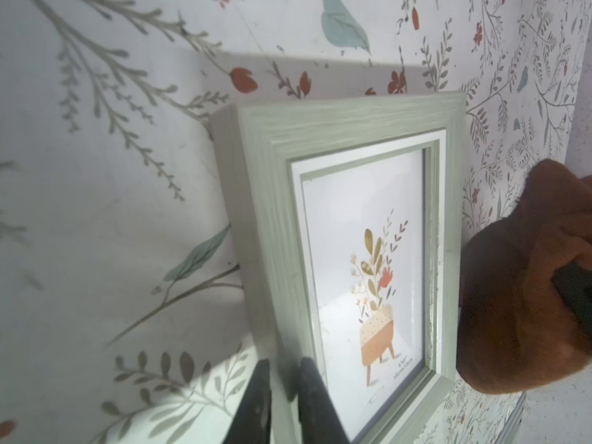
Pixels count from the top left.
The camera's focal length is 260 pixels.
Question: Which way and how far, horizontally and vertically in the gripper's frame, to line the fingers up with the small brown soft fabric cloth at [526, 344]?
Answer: 15.5 cm to the right, 5.3 cm down

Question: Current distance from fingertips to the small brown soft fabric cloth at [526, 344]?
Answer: About 17.3 cm

